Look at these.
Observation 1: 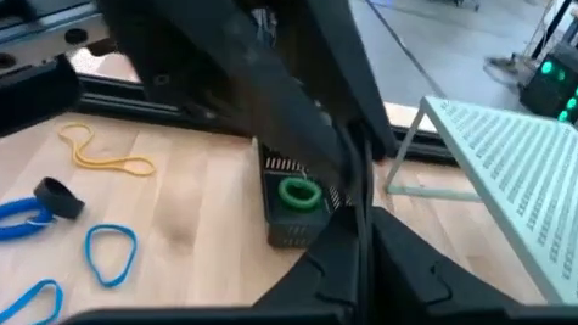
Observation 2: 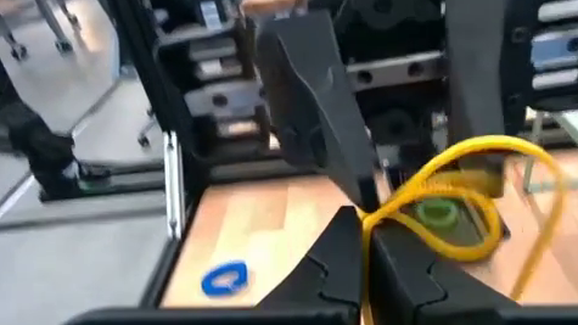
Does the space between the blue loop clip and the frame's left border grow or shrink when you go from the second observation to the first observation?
shrink
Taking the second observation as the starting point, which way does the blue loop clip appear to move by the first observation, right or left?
left
